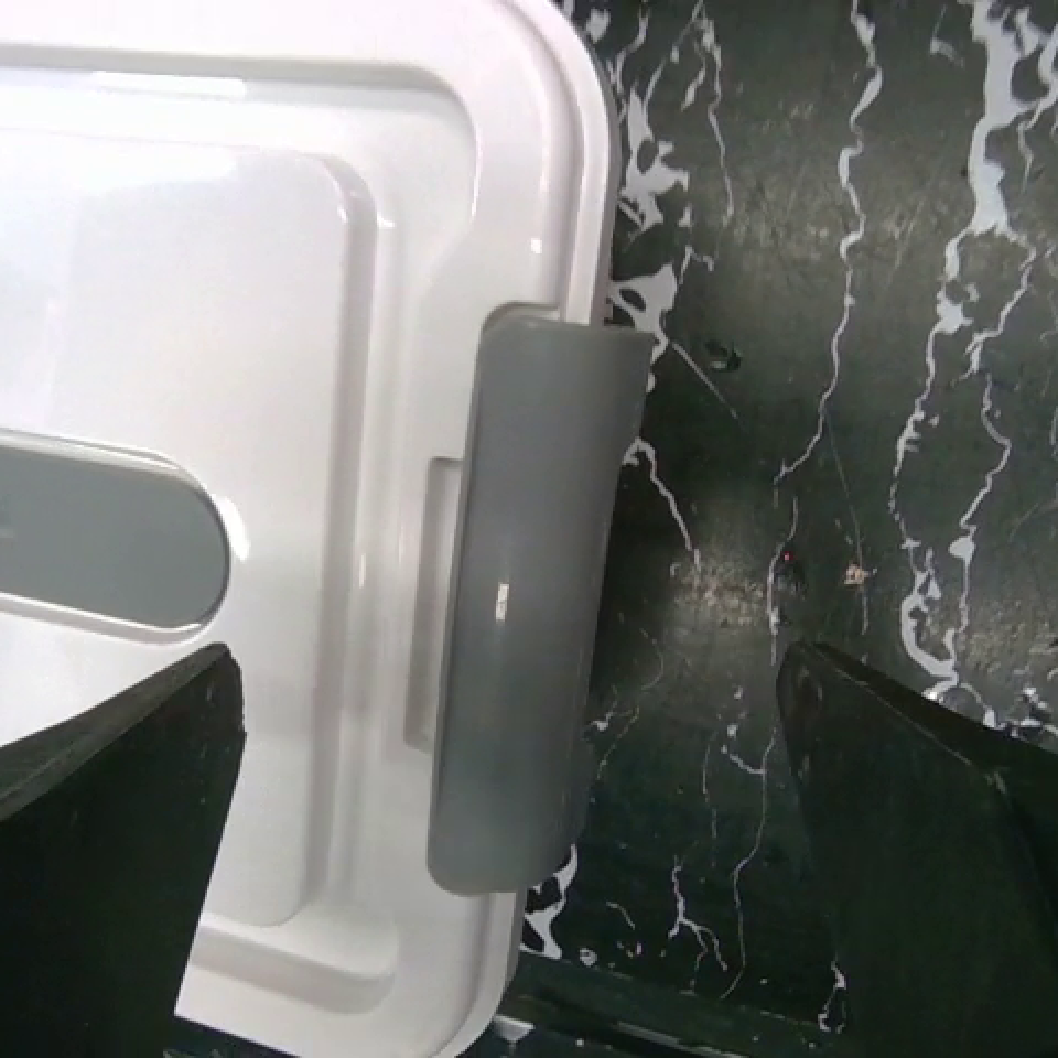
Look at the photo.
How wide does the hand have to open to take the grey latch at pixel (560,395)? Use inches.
About 1.0 in, judging by the image.
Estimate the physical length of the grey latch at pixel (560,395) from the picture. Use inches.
I'd guess 4.1 in.
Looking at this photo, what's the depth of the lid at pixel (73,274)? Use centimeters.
The depth is 17.3 cm.
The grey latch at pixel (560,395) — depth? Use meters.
I'd say 0.154 m.
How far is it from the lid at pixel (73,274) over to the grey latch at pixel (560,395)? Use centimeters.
Estimated: 9.4 cm.
